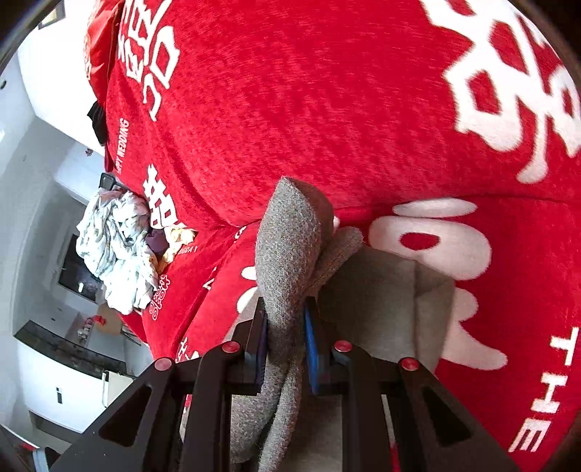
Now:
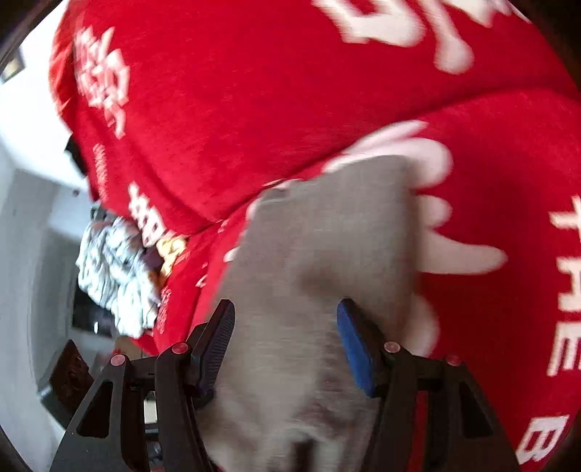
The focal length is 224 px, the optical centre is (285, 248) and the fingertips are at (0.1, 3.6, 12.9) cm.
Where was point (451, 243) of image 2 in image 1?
[468, 337]
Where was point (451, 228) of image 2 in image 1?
[472, 324]
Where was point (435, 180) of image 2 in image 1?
[471, 274]
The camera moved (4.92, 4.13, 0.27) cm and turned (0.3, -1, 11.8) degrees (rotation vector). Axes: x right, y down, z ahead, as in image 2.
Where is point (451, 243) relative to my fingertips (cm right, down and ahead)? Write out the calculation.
Same point in image 1: (468, 337)
Lens distortion: too large to triangulate
Depth by eye ≈ 11.1 cm
Right of the camera ≈ 10.4 cm
Down from the camera ≈ -0.3 cm
From the fingertips = (right, down, depth) - fingertips = (10.4, -0.3, 11.1) - (0.1, 3.6, 12.9) = (10.3, -3.9, -1.8) cm
Between the fingers? no
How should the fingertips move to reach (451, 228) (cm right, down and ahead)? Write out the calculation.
Same point in image 1: (472, 324)
Lens distortion: too large to triangulate
Depth by eye ≈ 11.4 cm
Right of the camera ≈ 10.7 cm
Down from the camera ≈ -1.3 cm
From the fingertips = (right, down, depth) - fingertips = (10.7, -1.3, 11.4) - (0.1, 3.6, 12.9) = (10.6, -4.9, -1.5) cm
Between the fingers? no
